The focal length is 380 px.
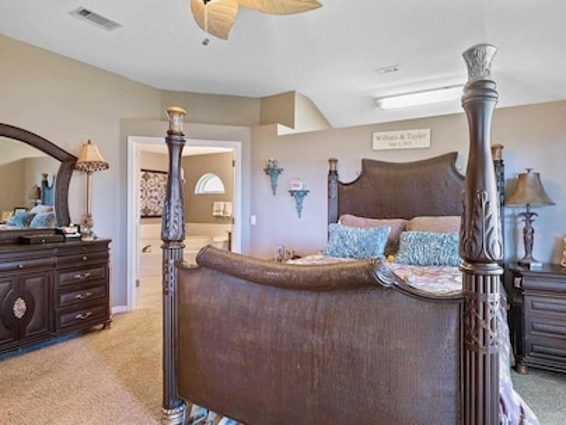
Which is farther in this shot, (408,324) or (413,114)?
(413,114)

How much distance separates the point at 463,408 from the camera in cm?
132

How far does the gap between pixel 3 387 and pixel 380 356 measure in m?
2.76

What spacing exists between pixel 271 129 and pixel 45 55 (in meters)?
2.53

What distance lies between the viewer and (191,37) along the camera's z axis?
11.7ft

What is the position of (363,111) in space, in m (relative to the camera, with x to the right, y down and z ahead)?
(1.19, -1.48, 5.50)

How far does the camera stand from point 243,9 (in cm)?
308

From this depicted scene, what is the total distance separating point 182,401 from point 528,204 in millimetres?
2912

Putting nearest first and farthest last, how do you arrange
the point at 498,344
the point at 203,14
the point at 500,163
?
the point at 498,344 → the point at 203,14 → the point at 500,163

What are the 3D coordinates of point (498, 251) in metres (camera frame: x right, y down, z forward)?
(0.73, 0.13, 1.26)

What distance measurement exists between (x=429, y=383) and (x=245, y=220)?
12.6 ft

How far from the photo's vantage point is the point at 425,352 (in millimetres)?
1389

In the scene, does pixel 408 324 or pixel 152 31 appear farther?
pixel 152 31

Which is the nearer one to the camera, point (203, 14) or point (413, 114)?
point (203, 14)

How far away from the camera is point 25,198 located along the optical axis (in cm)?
395

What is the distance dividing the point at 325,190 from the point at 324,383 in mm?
2991

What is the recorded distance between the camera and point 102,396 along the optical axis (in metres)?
2.64

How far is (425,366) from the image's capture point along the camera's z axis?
1.39 m

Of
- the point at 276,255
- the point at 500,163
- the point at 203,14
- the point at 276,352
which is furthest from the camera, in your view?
the point at 276,255

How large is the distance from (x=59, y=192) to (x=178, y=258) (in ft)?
8.77

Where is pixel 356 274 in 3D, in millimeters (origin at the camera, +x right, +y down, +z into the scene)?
(298, 245, 1513)

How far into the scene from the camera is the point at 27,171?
155 inches

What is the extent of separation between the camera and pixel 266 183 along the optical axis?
16.1ft
